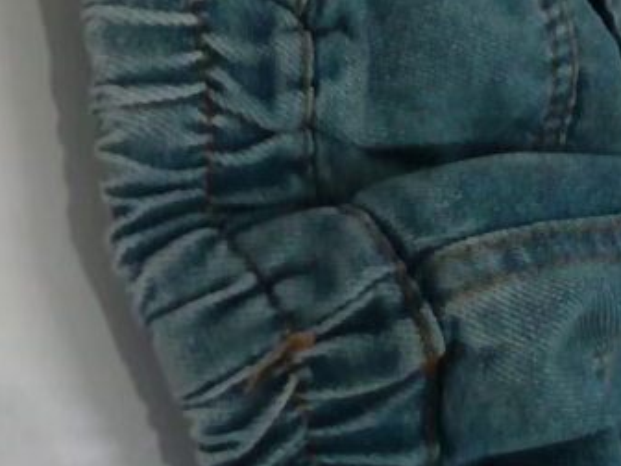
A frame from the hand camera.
The real-world distance between the point at (154, 67) and the point at (544, 372) is approximately 9.1 centimeters.
Of the pair the point at (219, 119) and the point at (475, 82), the one farther out is the point at (475, 82).
The point at (219, 119) and the point at (307, 154) sit about 2.0 centimeters from each other.
Measured point to point, the point at (0, 8) and the point at (0, 254) are 4.0 centimeters apart.
The estimated depth of the point at (0, 254) from the camera is 17.6 centimeters.
